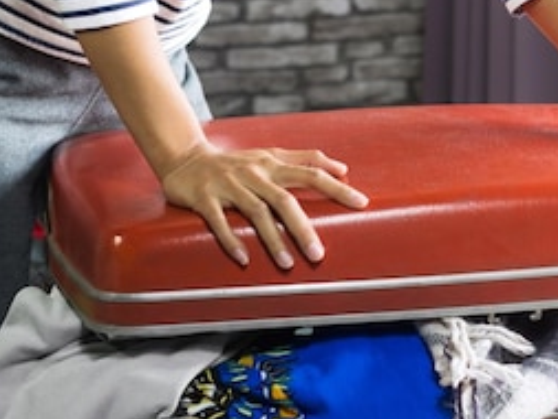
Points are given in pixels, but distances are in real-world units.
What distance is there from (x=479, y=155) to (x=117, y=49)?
1.01 ft

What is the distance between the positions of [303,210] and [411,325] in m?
0.13

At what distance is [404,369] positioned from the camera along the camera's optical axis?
1407 millimetres

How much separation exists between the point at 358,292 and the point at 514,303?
127 millimetres

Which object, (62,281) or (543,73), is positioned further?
(543,73)

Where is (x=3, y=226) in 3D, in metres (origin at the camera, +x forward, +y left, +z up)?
(1.67, 0.24, -0.01)

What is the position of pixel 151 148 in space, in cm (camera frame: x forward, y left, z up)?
(148, 10, 5)

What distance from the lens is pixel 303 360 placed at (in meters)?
1.42

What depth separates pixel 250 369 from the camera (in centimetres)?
143

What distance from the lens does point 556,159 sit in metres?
1.52

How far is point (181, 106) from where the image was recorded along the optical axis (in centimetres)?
149

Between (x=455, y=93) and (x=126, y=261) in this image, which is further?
(x=455, y=93)

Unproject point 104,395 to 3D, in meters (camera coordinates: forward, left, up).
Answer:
(1.44, 0.13, -0.14)

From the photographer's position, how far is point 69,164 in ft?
5.27

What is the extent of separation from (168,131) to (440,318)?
258 millimetres

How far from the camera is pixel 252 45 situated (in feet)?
12.2

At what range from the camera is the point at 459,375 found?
1395 millimetres

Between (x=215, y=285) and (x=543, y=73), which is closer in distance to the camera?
(x=215, y=285)

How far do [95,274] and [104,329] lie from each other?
0.14ft

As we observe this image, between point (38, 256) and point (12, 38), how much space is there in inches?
8.2

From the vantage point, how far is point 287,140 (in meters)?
1.66
